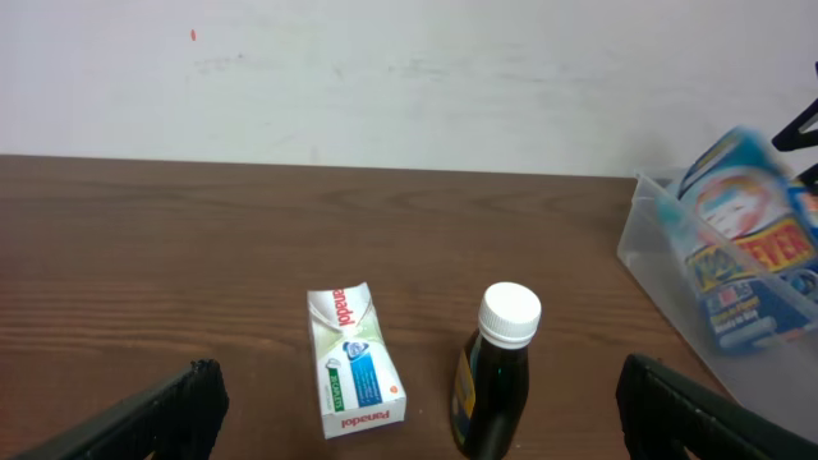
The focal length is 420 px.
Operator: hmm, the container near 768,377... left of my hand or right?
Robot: Right
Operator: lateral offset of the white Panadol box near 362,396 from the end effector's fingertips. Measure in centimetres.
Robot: 2.9 cm to the left
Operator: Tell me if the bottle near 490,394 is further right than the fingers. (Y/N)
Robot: Y
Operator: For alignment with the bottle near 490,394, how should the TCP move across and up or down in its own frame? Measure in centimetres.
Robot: 4.2 cm to the right, then 10.3 cm down
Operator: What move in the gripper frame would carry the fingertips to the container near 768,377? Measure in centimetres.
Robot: 24.4 cm to the right, then 14.1 cm down, then 13.8 cm forward
